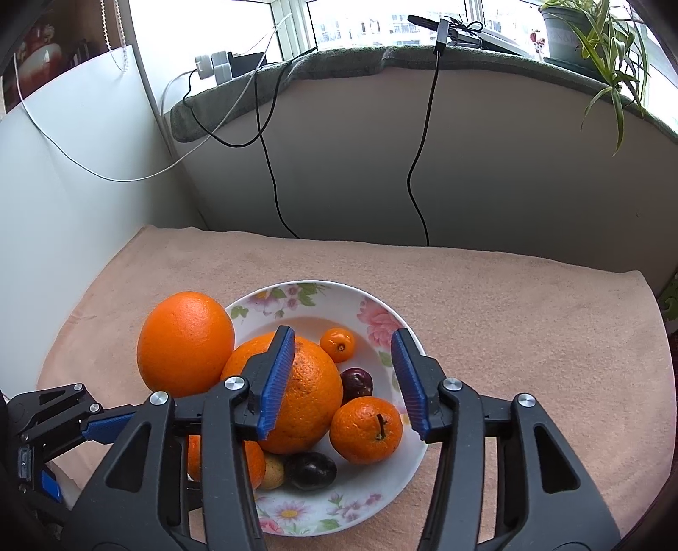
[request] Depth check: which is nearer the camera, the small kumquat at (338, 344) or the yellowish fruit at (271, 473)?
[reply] The yellowish fruit, it seems.
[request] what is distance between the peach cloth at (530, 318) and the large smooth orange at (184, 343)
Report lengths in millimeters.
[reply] 249 millimeters or so.
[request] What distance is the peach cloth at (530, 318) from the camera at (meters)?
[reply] 0.172 meters from the camera.
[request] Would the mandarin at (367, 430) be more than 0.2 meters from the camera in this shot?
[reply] nope
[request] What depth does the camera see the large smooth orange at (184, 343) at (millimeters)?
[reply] Somewhere near 122 millimeters.
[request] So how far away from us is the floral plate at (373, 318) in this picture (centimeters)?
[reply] Close to 17.4 centimeters.
